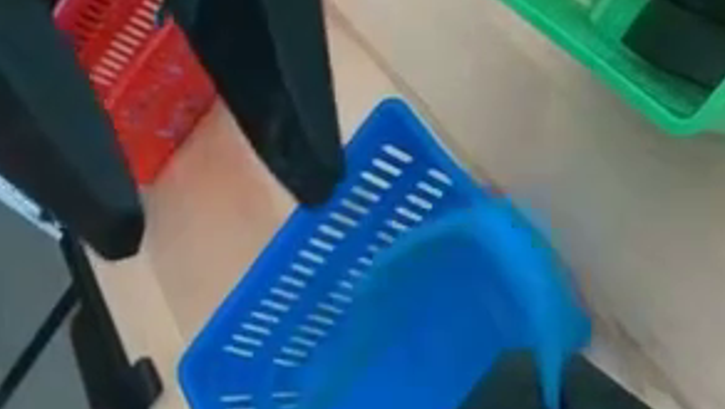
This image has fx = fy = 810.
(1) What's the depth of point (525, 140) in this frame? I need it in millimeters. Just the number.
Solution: 325
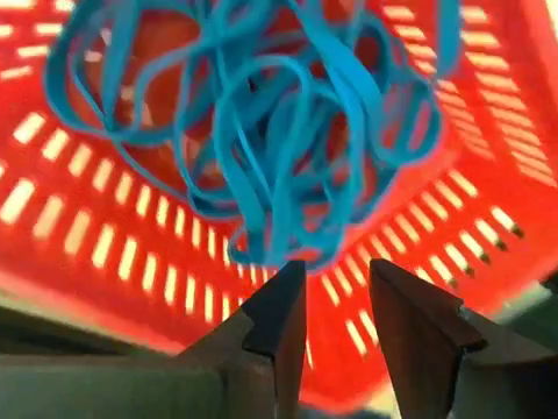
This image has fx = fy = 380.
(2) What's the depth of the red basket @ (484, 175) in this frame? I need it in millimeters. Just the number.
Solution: 137
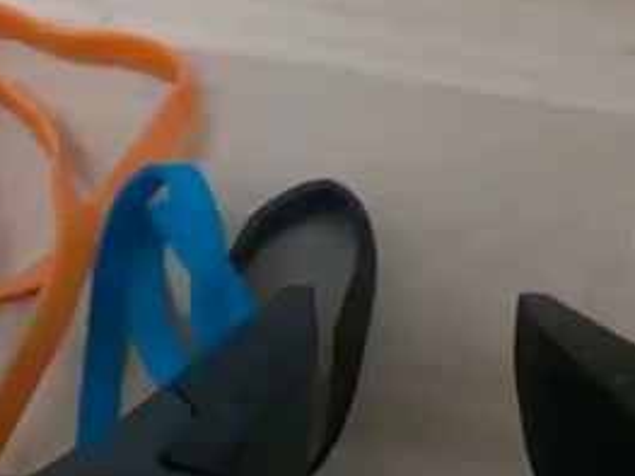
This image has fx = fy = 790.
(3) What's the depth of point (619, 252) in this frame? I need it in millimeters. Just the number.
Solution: 143
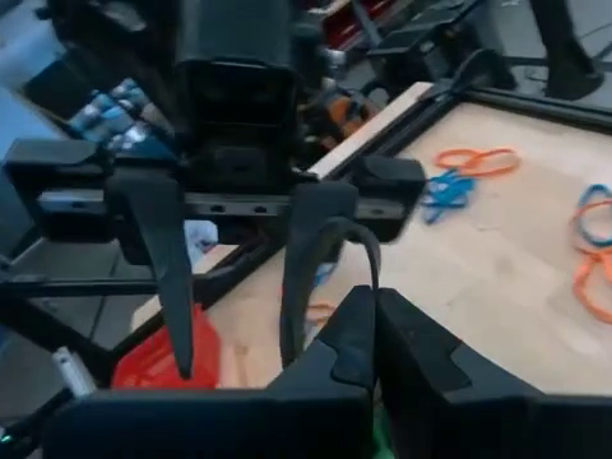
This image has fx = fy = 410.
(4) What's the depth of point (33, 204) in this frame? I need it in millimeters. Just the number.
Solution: 188
